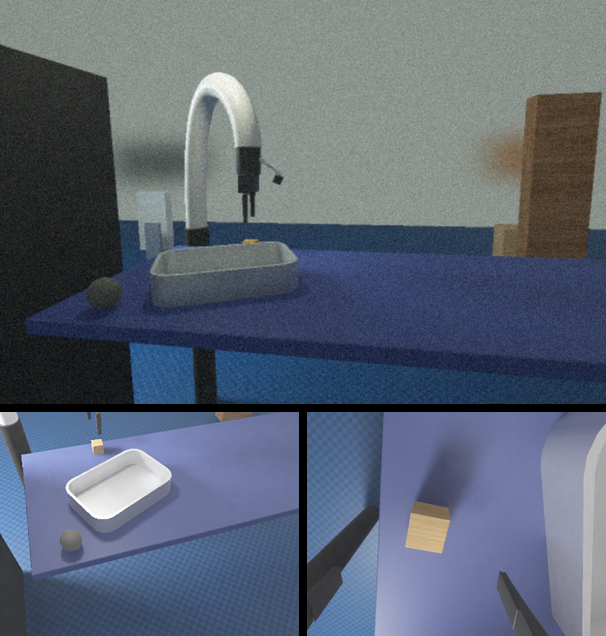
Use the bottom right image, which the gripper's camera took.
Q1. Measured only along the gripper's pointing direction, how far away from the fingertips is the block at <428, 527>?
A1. 0.064 m

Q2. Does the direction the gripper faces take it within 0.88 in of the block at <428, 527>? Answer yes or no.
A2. Yes

